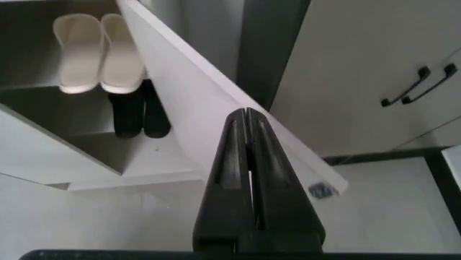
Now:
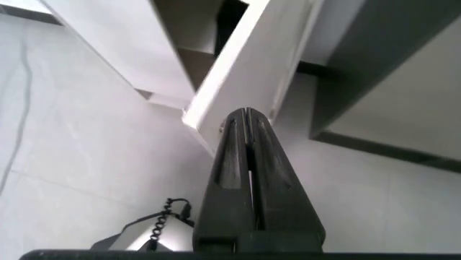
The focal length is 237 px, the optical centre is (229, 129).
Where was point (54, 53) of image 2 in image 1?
out of view
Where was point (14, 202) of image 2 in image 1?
out of view
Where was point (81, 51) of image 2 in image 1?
out of view
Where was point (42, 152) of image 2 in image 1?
out of view
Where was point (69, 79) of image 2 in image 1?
out of view
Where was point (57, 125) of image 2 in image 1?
out of view
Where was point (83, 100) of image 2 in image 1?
out of view
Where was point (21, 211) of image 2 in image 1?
out of view
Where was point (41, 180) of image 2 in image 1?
out of view
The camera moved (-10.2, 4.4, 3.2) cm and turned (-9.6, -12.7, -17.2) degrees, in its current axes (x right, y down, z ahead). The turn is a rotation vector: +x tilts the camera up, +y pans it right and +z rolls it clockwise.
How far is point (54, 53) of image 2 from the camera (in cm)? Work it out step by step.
Same point in image 1: out of view, so can't triangulate
Estimated depth ≈ 118.8 cm
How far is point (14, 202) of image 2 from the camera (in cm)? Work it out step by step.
Same point in image 1: out of view, so can't triangulate
Estimated depth ≈ 100.6 cm
